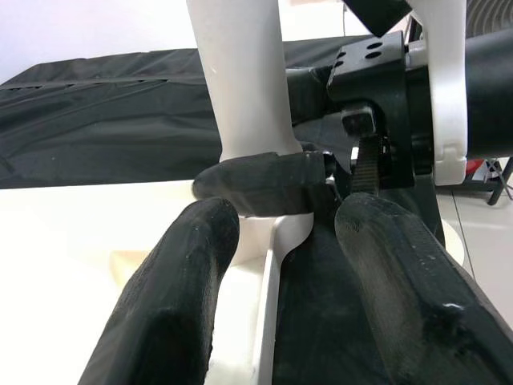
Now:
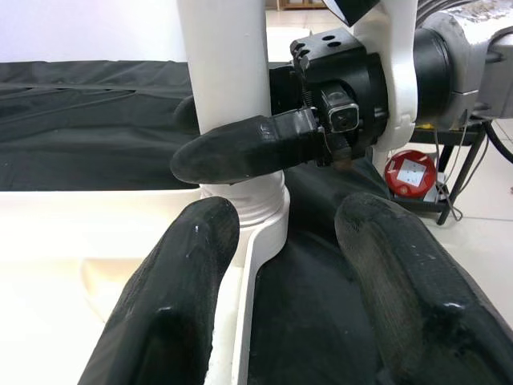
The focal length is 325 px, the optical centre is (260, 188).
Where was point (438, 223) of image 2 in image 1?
[490, 203]
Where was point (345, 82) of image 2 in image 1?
moved
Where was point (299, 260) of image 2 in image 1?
[333, 244]
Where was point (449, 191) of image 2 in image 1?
[502, 168]
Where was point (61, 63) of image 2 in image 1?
[98, 58]
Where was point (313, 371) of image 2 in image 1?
[348, 358]
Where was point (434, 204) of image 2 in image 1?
[483, 183]
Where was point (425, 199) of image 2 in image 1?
[473, 177]
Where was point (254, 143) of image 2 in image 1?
moved
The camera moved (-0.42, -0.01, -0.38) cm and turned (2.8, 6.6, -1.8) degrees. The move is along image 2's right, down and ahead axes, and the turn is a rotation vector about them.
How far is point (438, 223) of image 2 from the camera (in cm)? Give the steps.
Match in image 1: (490, 203)
Lens distortion: small
With the camera's turn undone = (490, 203) rotated by (-2.8, -6.6, 1.8) degrees = (438, 224)
Disparity in y = 224 - 223 = 1 px, too small to triangulate
Estimated depth ≈ 108.0 cm
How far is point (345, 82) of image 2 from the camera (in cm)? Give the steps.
Match in image 1: it moved, so can't triangulate
Estimated depth ≈ 12.9 cm
